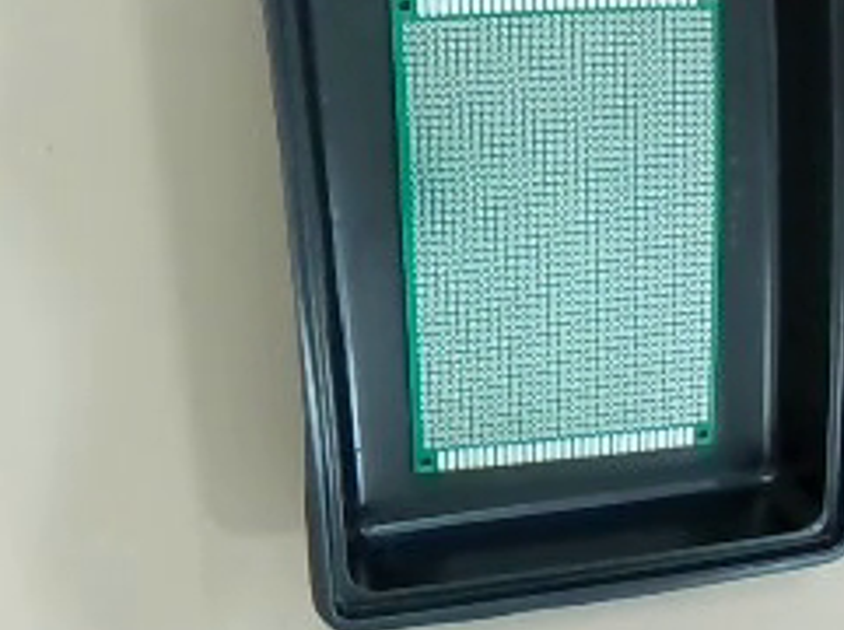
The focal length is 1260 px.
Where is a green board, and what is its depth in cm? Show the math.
Position in the image: (558, 103)
Edges: (405, 233), (720, 217)
Size in pixels = √((720 − 405)² + (233 − 217)²) = 315 px
Physical size ≈ 7.9 cm
Depth = focal length × physical size ÷ size in pixels = 1260 × 7.9 ÷ 315 = 31.6 cm
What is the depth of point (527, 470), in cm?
32.0
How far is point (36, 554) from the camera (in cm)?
32.2
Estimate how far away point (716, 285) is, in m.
0.306
